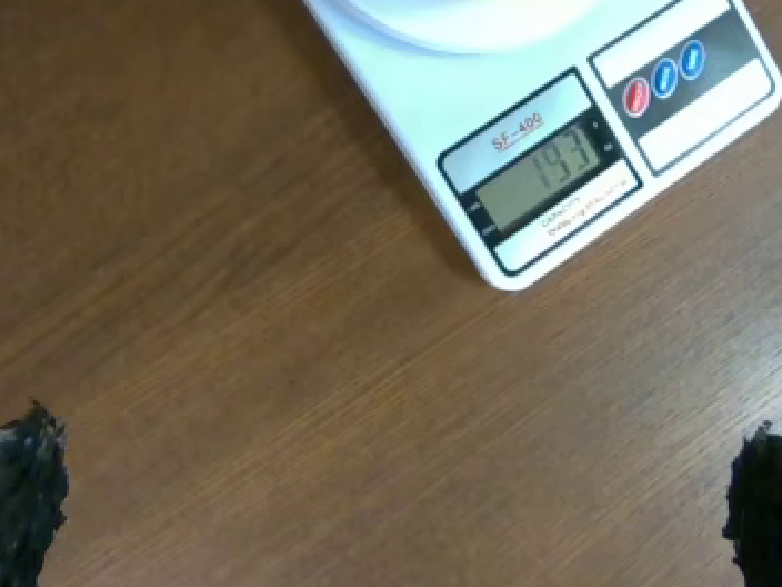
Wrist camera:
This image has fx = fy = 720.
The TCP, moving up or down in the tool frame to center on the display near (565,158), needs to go 34 millimetres down.
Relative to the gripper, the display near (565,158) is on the right.
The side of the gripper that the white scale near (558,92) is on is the right.
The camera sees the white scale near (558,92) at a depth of 282 millimetres.
